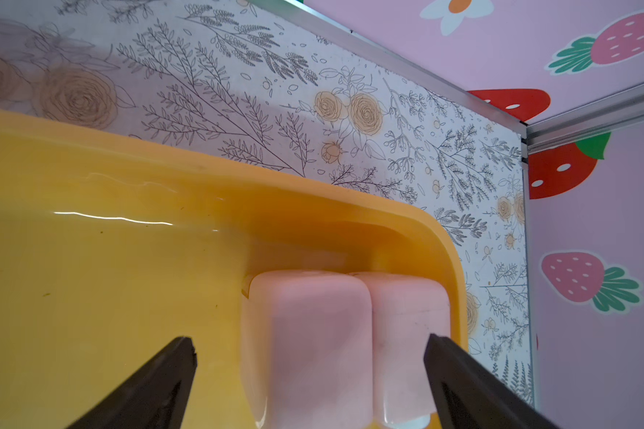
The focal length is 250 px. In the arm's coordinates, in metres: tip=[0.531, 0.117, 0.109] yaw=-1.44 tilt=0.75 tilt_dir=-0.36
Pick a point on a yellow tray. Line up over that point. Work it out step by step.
Yellow tray: pixel (83, 290)
Spot straight below the gripper: (300, 346)
Gap right in the picture ≈ -0.102 m
Gap up in the picture ≈ 0.017 m
Picture right, in the arm's axes = (cos(yaw), sin(yaw)) = (cos(-1.44), sin(-1.44)) = (0.130, -0.991)
Picture up, in the arm's axes = (-sin(yaw), cos(yaw)) = (0.991, 0.130)
Move = gap right × picture right + gap up × picture up = -0.102 × (0.130, -0.991) + 0.017 × (0.991, 0.130) = (0.004, 0.103) m
New position = tip + move = (0.531, 0.117) + (0.004, 0.103) = (0.535, 0.220) m
Distance to move = √(0.004² + 0.103²) = 0.103 m
Lined up before moving (within 0.02 m)? 0.103 ≥ 0.02, so no
